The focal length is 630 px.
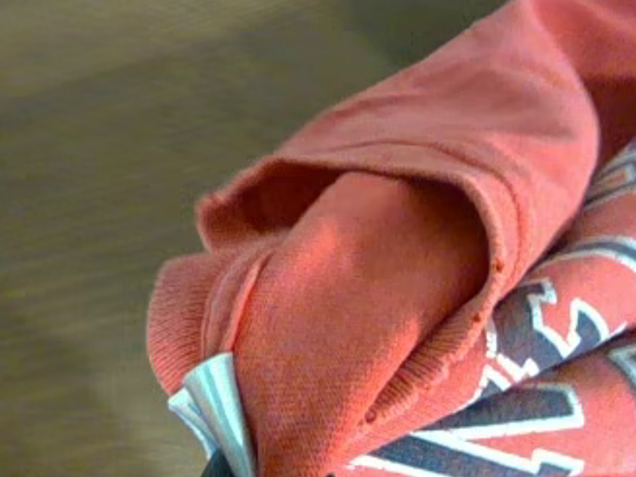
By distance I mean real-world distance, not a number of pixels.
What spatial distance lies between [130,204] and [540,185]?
165 mm

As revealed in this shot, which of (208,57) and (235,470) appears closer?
(235,470)

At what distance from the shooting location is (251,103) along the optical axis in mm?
253

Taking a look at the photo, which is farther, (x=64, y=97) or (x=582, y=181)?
(x=64, y=97)

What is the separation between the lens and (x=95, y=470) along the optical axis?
246mm

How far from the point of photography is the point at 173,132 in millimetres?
253

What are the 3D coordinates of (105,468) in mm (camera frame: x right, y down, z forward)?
(-86, 93, 246)

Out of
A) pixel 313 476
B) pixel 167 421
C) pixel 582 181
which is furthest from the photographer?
pixel 167 421

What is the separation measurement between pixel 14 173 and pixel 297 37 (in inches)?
5.09

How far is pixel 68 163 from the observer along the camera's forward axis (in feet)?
0.833

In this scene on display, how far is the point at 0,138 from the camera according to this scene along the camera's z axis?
0.838 ft

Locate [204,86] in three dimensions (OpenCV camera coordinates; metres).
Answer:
(-0.046, -0.061, 0.254)

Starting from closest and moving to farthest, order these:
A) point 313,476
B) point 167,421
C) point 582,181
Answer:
1. point 313,476
2. point 582,181
3. point 167,421

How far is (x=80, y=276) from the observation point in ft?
0.823

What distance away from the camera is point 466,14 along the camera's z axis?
253 mm

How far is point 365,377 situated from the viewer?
0.094 meters

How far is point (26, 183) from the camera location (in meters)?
0.254

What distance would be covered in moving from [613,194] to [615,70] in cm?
6.9

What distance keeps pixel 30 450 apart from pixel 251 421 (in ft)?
0.665

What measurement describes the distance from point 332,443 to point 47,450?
0.674 feet

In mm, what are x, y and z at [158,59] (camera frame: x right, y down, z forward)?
(-66, -73, 255)

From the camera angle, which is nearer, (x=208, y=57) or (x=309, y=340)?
(x=309, y=340)

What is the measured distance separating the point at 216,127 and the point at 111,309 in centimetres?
8.5
